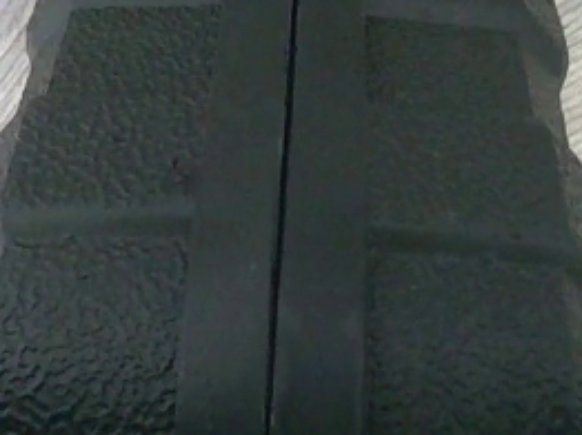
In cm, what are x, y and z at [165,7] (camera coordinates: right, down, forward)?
(-1.4, -2.4, 10.0)

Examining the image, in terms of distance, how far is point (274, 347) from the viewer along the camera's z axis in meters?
0.08

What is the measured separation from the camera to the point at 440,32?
99mm

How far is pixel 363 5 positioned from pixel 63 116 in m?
0.04

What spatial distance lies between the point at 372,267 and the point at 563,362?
20 mm

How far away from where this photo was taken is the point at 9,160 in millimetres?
89

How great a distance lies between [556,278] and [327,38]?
0.04m

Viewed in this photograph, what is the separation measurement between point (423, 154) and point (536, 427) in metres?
0.03

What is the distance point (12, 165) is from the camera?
8.8 centimetres

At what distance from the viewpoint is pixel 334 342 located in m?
0.08

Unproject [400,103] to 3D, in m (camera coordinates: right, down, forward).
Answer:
(0.012, -0.012, 0.092)

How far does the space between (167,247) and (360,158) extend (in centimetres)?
2.1

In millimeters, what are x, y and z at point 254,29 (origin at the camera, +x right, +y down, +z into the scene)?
(-4, -21, 95)

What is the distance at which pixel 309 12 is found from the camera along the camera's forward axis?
97mm

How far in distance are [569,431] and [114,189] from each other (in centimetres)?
4.8

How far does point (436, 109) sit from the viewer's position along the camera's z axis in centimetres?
9.2

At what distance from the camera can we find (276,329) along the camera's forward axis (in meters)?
0.08

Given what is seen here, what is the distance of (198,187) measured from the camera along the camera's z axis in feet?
0.28
